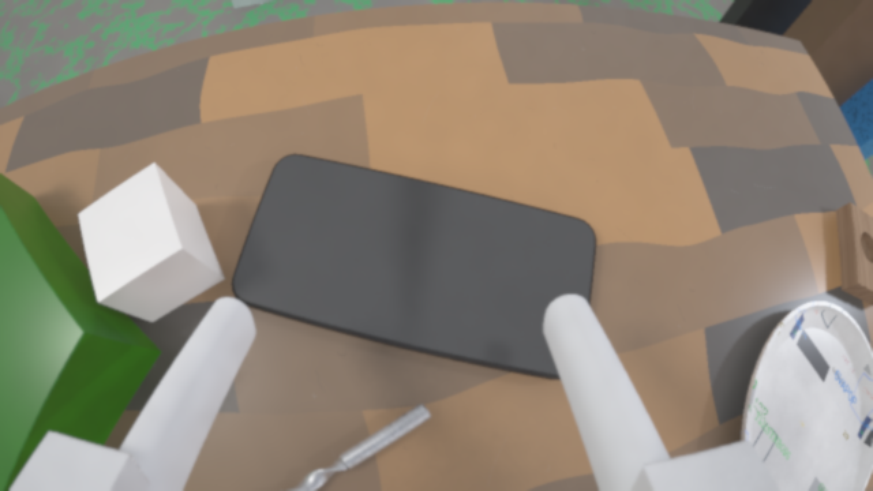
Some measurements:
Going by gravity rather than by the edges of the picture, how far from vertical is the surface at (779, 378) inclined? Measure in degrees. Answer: 90°
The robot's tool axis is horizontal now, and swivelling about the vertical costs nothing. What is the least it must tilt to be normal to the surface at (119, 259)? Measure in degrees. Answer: 90°
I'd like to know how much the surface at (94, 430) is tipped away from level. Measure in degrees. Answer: 90°
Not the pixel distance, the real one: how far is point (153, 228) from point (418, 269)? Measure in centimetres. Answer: 11 centimeters
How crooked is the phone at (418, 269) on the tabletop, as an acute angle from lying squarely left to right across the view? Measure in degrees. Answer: 13°
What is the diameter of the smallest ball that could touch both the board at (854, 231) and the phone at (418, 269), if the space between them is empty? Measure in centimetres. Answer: 20 centimeters
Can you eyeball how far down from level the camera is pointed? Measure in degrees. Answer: 71°
